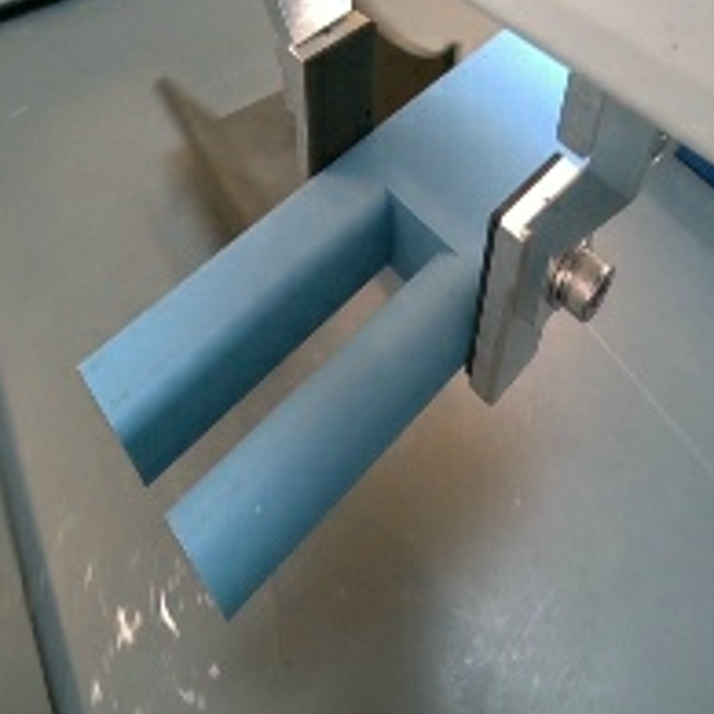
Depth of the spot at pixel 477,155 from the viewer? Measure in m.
Close to 0.158m.

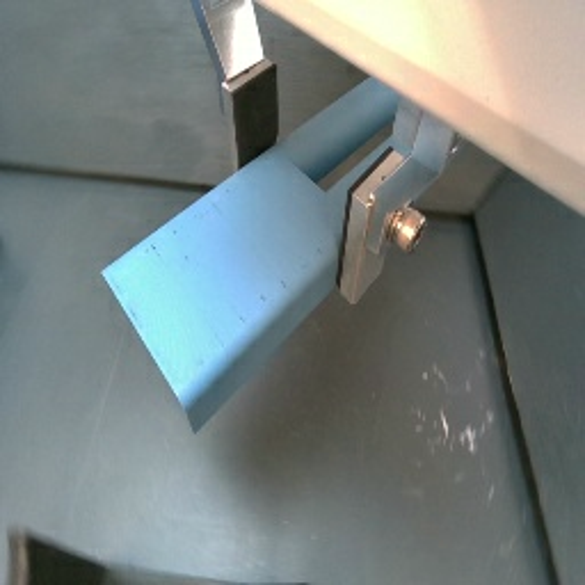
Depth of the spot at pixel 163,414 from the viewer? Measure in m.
Close to 0.215m.

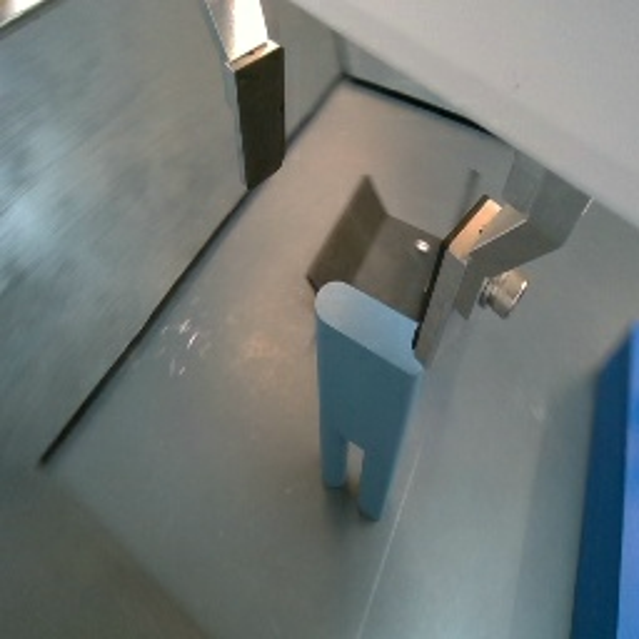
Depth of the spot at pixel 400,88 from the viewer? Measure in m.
Close to 0.519m.

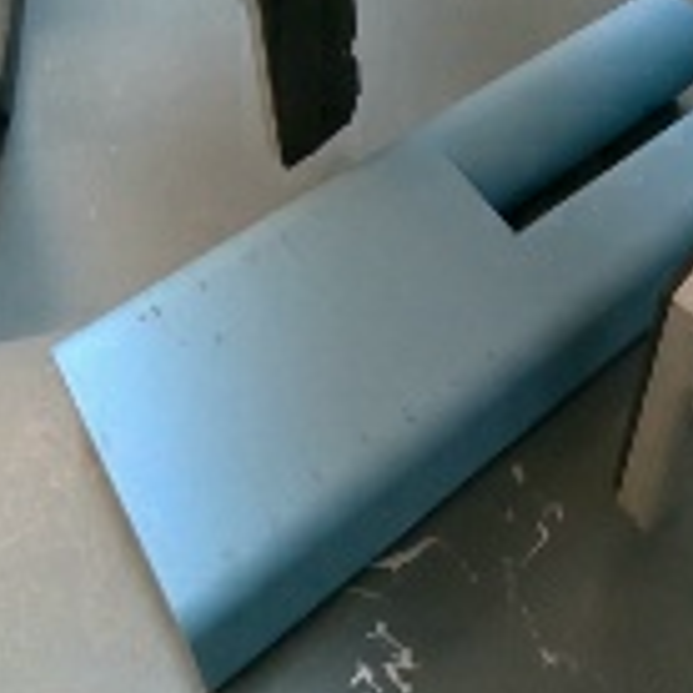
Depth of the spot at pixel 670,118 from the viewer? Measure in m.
Close to 0.181m.

